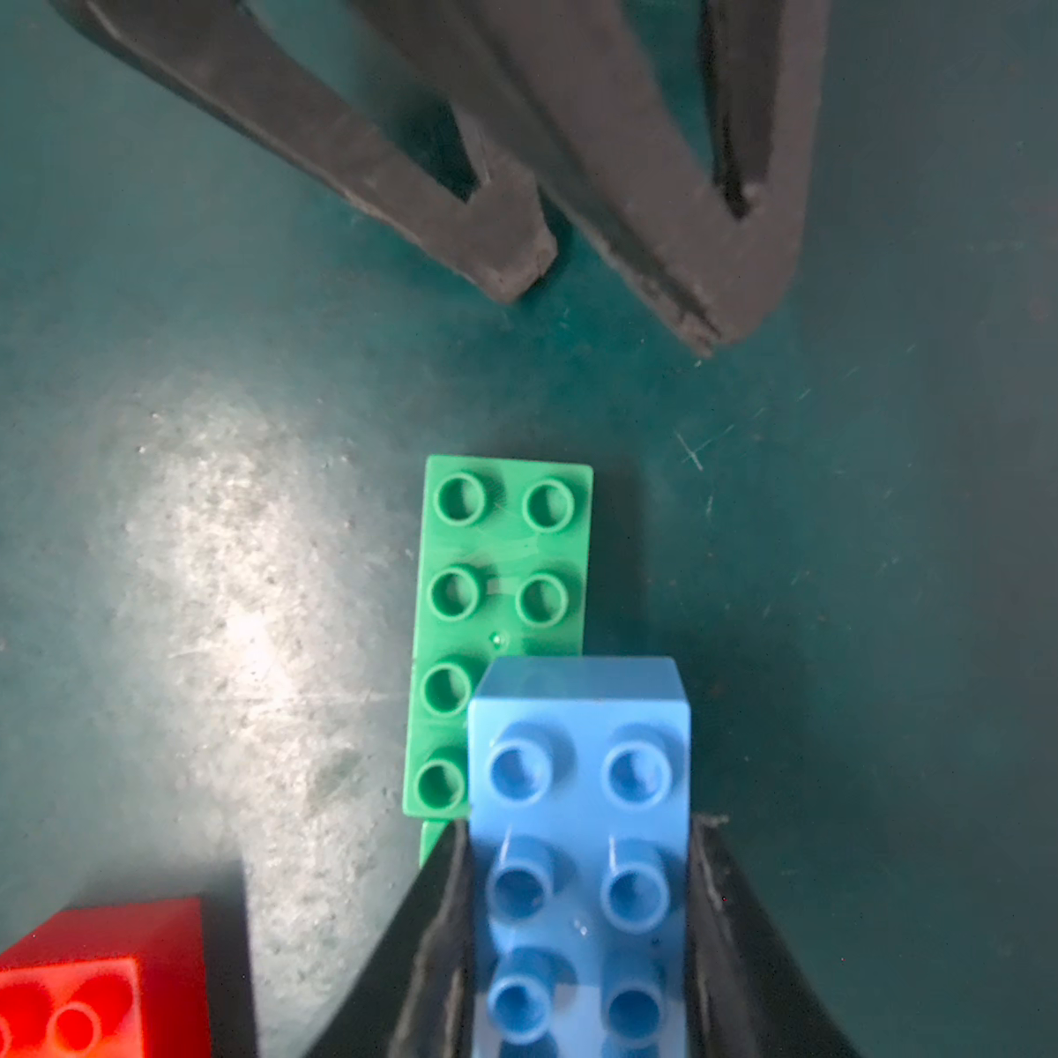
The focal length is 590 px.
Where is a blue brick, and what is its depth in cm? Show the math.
Location: (576, 725)
Opposite edges: (475, 857), (686, 857)
Apparent span = 686 - 475 = 211 px
Physical span ≈ 2.8 cm
Depth = focal length × physical span / apparent span = 590 × 2.8 / 211 = 7.8 cm
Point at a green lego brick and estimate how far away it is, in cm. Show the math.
Location: (505, 519)
Opposite edges: (414, 635), (581, 647)
Apparent span = √((581 - 414)² + (647 - 635)²) = 167 px
Physical span ≈ 3.1 cm
Depth = focal length × physical span / apparent span = 590 × 3.1 / 167 = 11.0 cm
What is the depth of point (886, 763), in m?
0.135
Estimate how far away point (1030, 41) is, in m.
0.139
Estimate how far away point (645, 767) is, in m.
0.078
